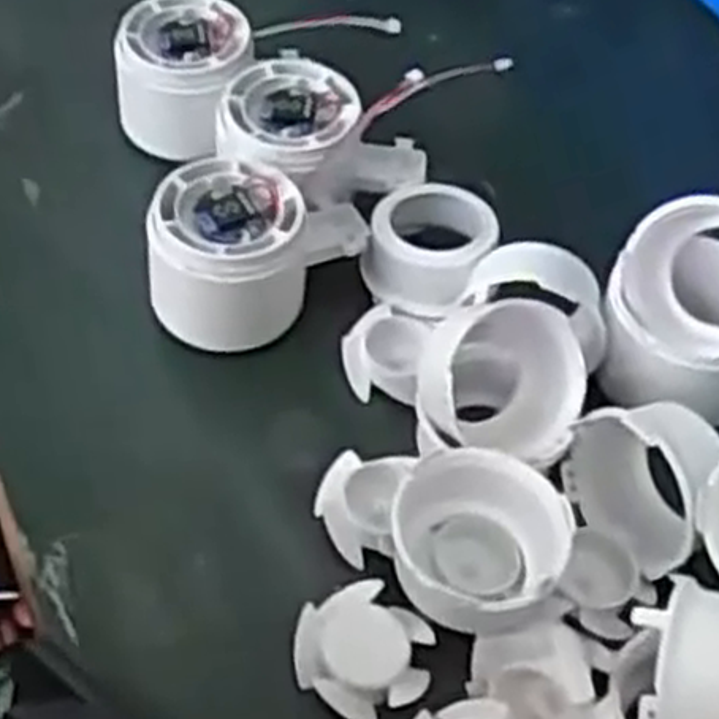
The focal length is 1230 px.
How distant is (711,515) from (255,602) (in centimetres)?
14.3

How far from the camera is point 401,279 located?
468 millimetres

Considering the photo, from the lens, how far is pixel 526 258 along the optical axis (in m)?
0.44

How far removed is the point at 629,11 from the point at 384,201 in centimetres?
27.9

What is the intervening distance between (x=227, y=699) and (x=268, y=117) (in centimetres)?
22.1

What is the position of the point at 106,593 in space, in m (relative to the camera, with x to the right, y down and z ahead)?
(-0.083, 0.076, 0.405)

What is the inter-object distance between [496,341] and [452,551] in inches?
3.10

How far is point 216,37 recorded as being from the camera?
0.51 meters

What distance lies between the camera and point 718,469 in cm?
38.7

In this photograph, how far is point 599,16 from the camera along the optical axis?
0.68 metres

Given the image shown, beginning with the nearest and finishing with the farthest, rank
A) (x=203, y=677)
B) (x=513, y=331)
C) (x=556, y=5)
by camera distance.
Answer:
(x=203, y=677) < (x=513, y=331) < (x=556, y=5)

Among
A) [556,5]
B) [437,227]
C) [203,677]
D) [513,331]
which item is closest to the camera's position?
[203,677]

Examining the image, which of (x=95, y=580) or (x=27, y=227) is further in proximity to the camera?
(x=27, y=227)

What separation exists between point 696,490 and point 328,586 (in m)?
0.12

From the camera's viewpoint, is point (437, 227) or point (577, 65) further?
point (577, 65)

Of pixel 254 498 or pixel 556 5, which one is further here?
pixel 556 5

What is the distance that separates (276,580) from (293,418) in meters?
0.06

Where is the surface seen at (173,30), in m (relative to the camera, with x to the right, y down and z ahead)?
(-0.078, -0.138, 0.503)

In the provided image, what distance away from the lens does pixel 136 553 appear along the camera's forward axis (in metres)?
0.41

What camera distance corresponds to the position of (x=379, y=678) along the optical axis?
1.249ft

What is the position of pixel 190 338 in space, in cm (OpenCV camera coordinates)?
(-6.2, -0.8, 45.3)

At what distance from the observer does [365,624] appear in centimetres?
39.1

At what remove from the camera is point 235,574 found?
409 millimetres
